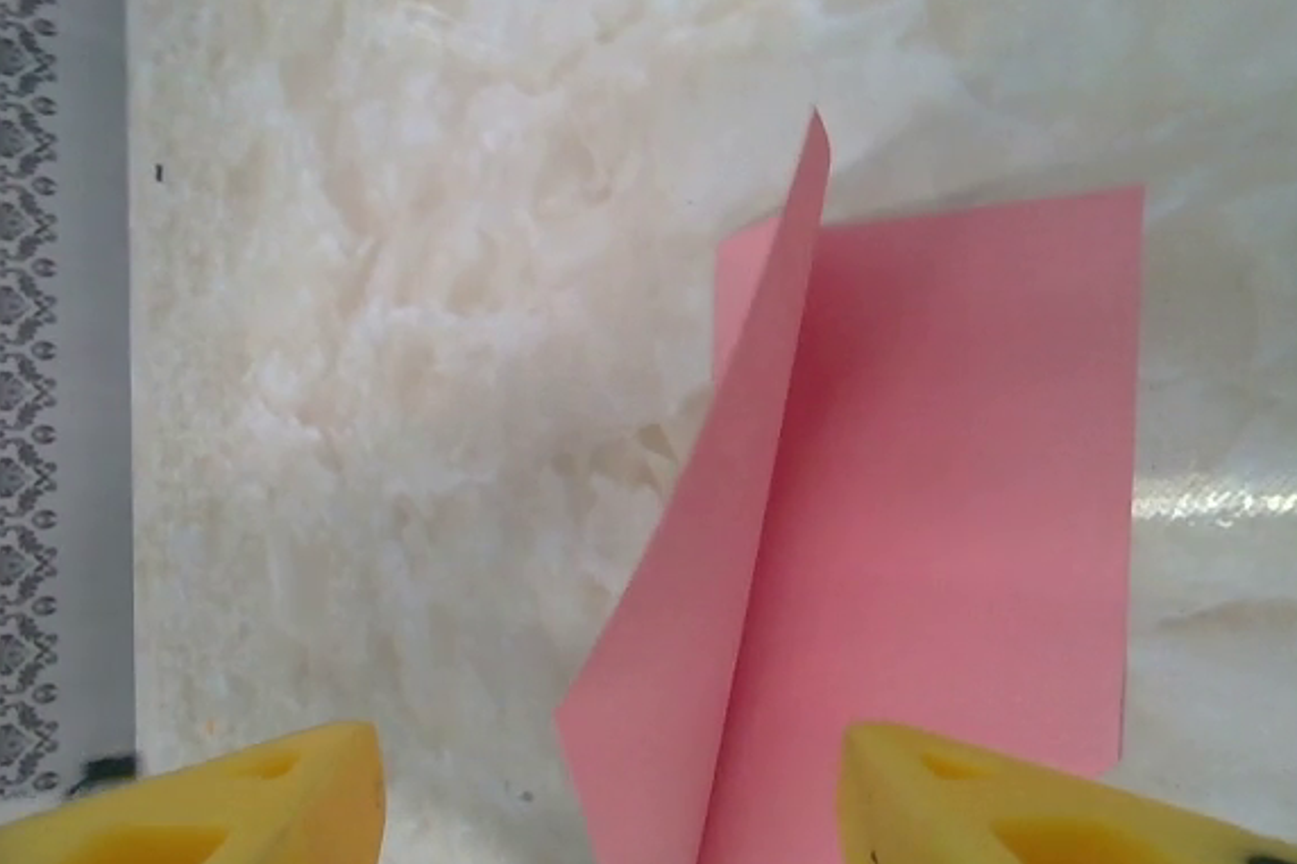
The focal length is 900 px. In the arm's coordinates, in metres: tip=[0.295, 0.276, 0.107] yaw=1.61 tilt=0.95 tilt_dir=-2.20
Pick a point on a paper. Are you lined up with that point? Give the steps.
Paper: pixel (935, 581)
Where the gripper would land, going straight down: (1016, 649)
Error right in the image: about -0.016 m
Error up in the image: about 0.011 m
Image right, in the arm's axes = (cos(yaw), sin(yaw)) = (cos(1.61), sin(1.61)) = (-0.039, 0.999)
Image up, in the arm's axes = (-sin(yaw), cos(yaw)) = (-0.999, -0.039)
Move = error right * image right + error up * image up = -0.016 * (-0.039, 0.999) + 0.011 * (-0.999, -0.039) = (-0.010, -0.016) m
Target = tip + move = (0.295, 0.276) + (-0.010, -0.016) = (0.285, 0.260) m
Length of the move = sqrt((-0.010)^2 + (-0.016)^2) = 0.019 m
Lined up (within 0.02 m)? 0.019 < 0.02, so yes
